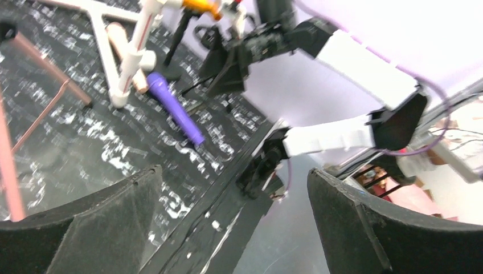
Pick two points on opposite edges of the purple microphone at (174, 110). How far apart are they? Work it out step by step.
True span ≈ 23.3 cm
Edge pixels: (150, 73), (198, 145)
Apparent span = √((198 − 150)² + (145 − 73)²) = 87 px
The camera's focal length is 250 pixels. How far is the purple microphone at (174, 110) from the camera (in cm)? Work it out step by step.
Depth = focal length × true span ÷ apparent span = 250 × 23.3 ÷ 87 = 67.0 cm
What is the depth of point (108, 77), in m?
0.604
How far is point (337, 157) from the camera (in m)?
0.914
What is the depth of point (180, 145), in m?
0.626
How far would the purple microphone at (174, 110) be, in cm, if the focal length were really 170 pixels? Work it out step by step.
Depth = focal length × true span ÷ apparent span = 170 × 23.3 ÷ 87 = 45.5 cm
